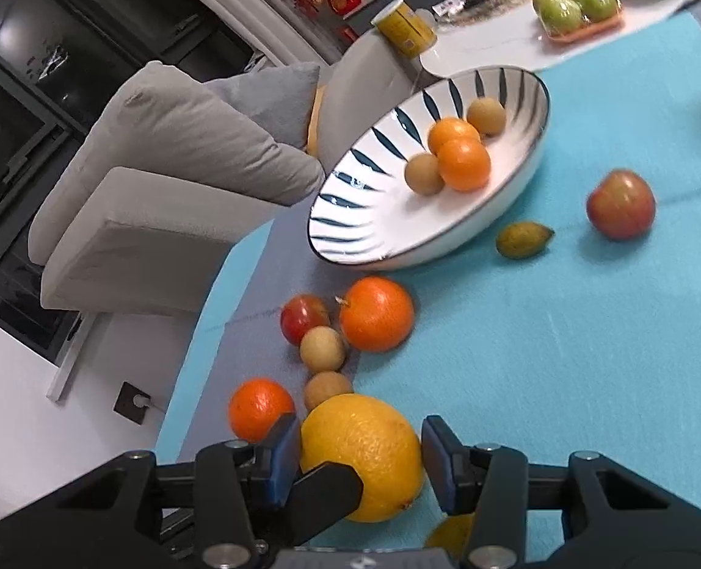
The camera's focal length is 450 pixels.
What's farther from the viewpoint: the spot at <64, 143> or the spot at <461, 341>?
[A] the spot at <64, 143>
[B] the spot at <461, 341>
[A]

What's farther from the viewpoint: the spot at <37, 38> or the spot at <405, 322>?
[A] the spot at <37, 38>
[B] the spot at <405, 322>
[A]

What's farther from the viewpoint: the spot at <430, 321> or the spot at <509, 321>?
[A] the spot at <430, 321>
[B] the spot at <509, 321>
[A]

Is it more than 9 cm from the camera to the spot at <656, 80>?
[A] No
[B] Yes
[B]

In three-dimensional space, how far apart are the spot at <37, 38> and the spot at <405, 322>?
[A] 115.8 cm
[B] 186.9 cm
[B]

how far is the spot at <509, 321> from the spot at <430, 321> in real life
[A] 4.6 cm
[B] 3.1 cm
[A]

